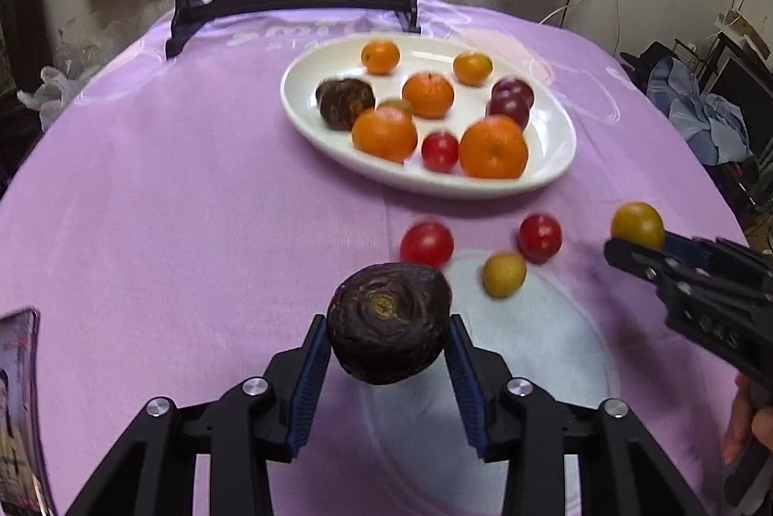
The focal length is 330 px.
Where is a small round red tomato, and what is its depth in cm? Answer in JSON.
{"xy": [428, 243], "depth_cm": 17.7}
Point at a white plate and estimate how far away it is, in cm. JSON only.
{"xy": [552, 138], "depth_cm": 26.1}
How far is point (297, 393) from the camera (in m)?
0.074
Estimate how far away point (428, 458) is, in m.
0.133
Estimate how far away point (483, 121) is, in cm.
19.5
